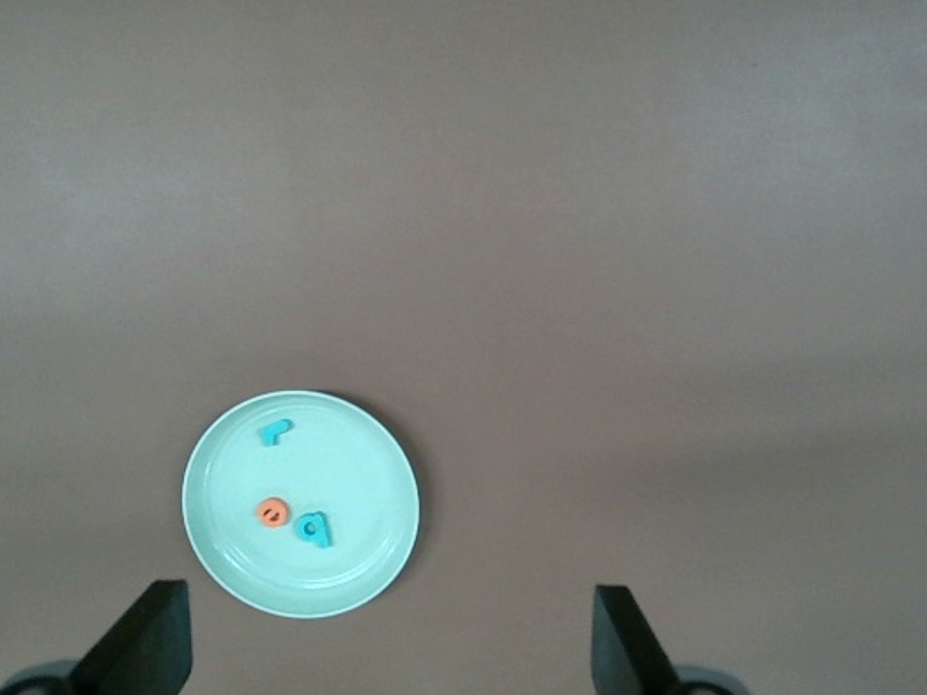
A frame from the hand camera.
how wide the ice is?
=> Not in view
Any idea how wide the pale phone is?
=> Not in frame
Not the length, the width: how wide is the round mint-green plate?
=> Around 8 inches
